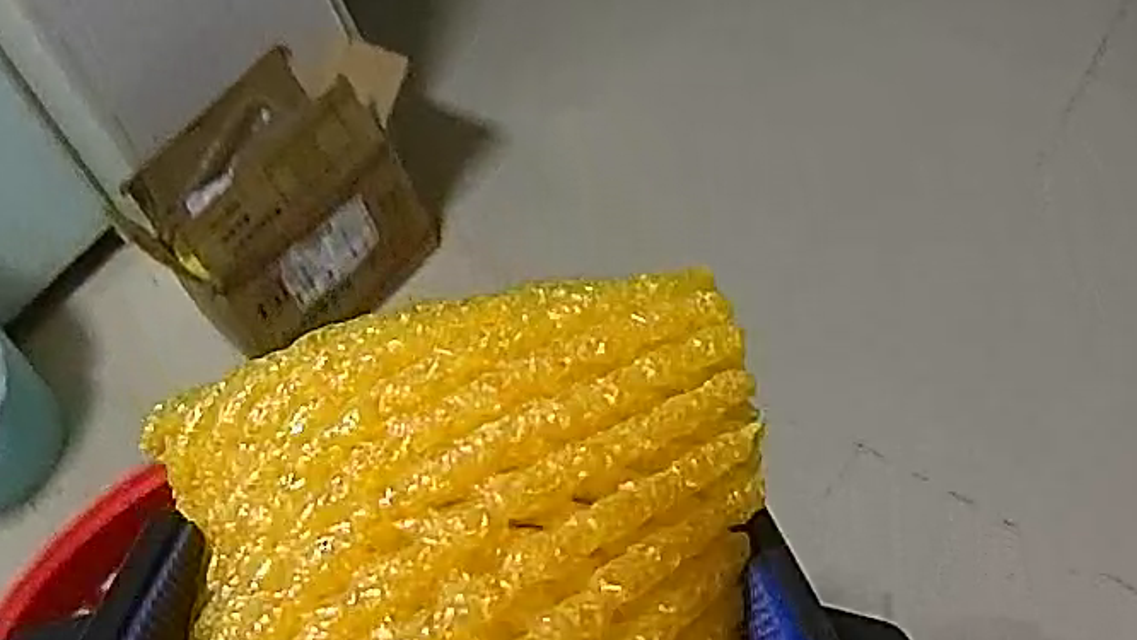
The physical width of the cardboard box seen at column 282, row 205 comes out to 29 cm.
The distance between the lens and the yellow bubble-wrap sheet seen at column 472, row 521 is 10 cm.
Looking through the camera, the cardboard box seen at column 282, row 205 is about 109 cm away.
